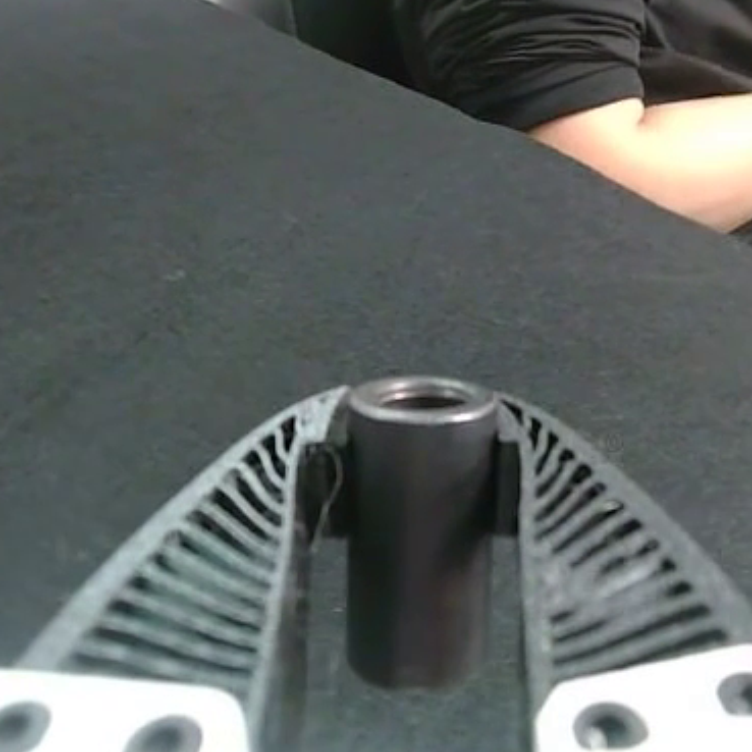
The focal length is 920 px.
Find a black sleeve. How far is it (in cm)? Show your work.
Location: (422, 557)
Edge pixels: (414, 378), (414, 687)
Apparent size = 687 − 378 = 309 px
True size ≈ 4.2 cm
Distance = focal length × true size / apparent size = 920 × 4.2 / 309 = 12.5 cm
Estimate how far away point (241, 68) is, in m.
0.454
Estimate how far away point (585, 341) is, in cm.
32.9
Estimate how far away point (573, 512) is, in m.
0.105
